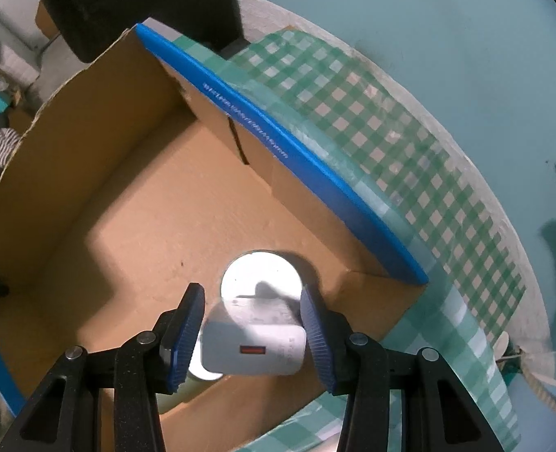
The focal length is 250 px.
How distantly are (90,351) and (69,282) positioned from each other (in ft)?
0.253

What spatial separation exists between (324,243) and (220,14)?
0.934 m

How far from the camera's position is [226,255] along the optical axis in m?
0.199

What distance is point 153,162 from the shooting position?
20.8 centimetres

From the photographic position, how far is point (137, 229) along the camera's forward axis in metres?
0.201

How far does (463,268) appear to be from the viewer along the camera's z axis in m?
0.538

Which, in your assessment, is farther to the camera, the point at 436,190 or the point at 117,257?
the point at 436,190

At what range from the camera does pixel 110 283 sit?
19.4 centimetres

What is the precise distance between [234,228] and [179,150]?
0.090 m

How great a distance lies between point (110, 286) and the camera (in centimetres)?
19.3

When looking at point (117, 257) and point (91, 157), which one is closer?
point (91, 157)

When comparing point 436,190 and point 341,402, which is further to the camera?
point 436,190

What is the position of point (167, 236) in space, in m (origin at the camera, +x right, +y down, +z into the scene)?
(-0.094, 0.009, 0.200)

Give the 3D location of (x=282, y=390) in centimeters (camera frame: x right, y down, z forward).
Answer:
(0.4, 8.5, 11.0)

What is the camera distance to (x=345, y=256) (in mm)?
170

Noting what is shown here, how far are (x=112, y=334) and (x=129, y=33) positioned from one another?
25.8cm

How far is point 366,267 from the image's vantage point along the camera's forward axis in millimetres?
145

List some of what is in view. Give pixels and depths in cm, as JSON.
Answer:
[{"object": "white charger block", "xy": [256, 347], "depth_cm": 10.4}]
